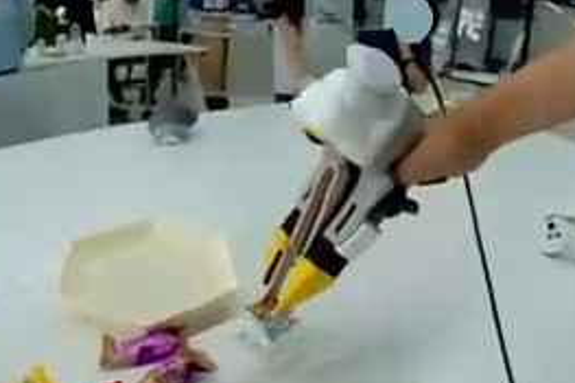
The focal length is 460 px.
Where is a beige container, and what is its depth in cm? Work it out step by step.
Location: (145, 276)
Opposite edges: (59, 284), (234, 273)
Apparent size = √((234 - 59)² + (284 - 273)²) = 175 px
True size ≈ 20.1 cm
Depth = focal length × true size / apparent size = 460 × 20.1 / 175 = 52.8 cm
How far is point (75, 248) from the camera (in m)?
0.536
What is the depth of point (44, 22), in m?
2.692
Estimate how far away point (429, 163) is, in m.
0.325
